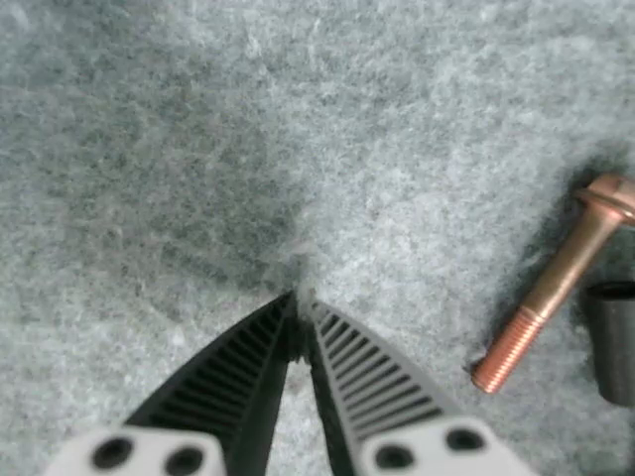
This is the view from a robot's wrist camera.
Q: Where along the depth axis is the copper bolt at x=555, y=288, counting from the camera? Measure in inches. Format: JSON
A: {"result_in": 5.3}
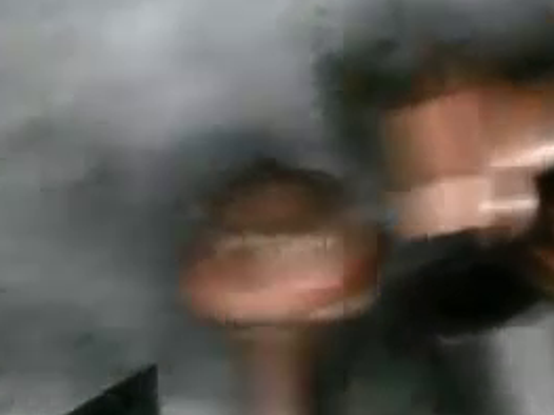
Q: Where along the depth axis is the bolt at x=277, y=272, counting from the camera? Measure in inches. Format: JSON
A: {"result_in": 4.1}
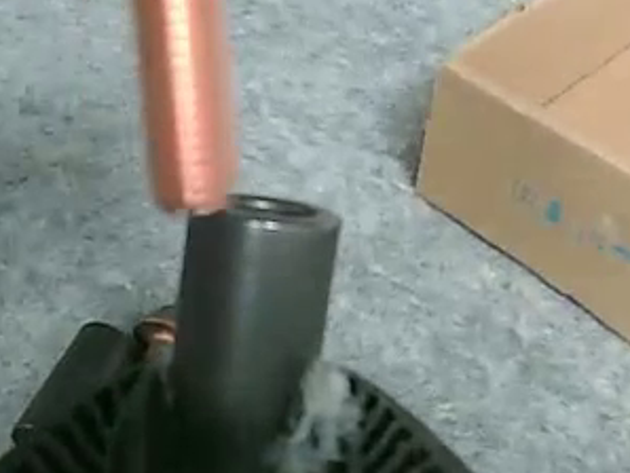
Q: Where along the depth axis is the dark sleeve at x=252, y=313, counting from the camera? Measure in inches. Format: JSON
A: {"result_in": 4.4}
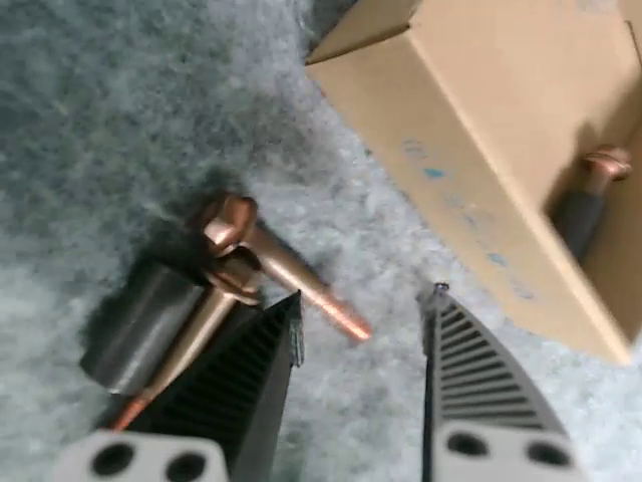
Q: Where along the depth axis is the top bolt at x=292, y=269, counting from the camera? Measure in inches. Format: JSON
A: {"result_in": 5.4}
